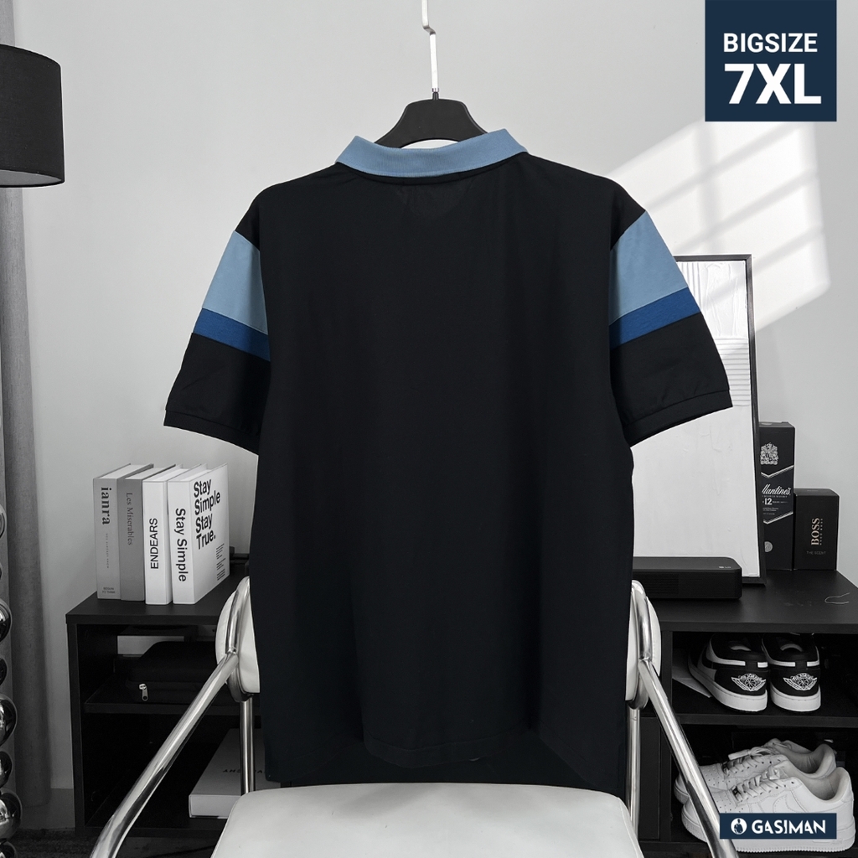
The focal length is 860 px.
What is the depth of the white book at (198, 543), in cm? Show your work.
Endpoints: (197, 472), (200, 599)
Actual size ≈ 23.1 cm
Apparent size = √((200 − 197)² + (599 − 472)²) = 127 px
Distance from the camera = focal length × actual size / apparent size = 860 × 23.1 / 127 = 156.4 cm
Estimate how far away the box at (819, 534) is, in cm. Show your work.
Endpoints: (816, 488), (816, 569)
Actual size ≈ 16.3 cm
Apparent size = 569 − 488 = 81 px
Distance from the camera = focal length × actual size / apparent size = 860 × 16.3 / 81 = 173.1 cm
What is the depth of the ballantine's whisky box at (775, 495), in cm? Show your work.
Endpoints: (777, 422), (777, 569)
Actual size ≈ 29.7 cm
Apparent size = 569 − 422 = 147 px
Distance from the camera = focal length × actual size / apparent size = 860 × 29.7 / 147 = 173.8 cm
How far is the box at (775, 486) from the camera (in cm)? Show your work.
Endpoints: (777, 421), (777, 569)
Actual size ≈ 29.8 cm
Apparent size = 569 − 421 = 148 px
Distance from the camera = focal length × actual size / apparent size = 860 × 29.8 / 148 = 173.2 cm
